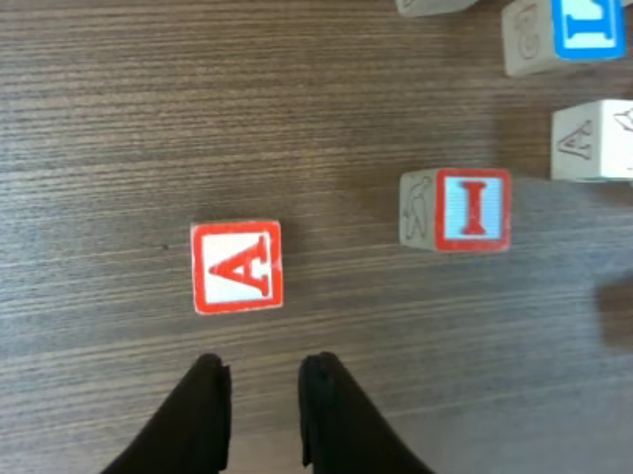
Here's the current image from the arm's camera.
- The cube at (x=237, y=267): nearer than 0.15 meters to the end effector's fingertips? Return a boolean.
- True
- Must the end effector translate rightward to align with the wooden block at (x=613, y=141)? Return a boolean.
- True
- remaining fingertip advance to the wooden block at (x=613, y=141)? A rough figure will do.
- 0.11 meters.
